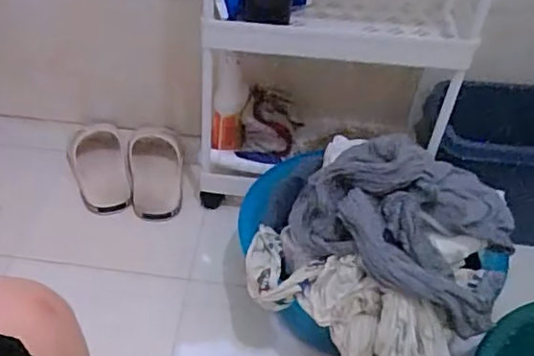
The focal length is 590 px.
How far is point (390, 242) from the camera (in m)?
0.64
